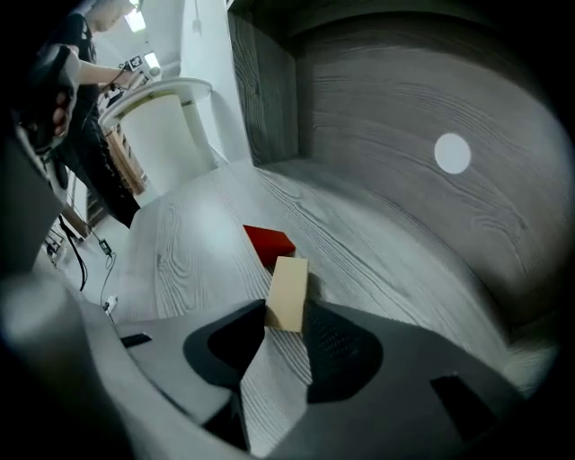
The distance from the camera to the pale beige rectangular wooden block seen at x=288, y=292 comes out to 104 millimeters.
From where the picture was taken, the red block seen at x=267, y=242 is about 127 millimeters away.
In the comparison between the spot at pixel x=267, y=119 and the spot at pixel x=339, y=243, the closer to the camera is the spot at pixel x=339, y=243.
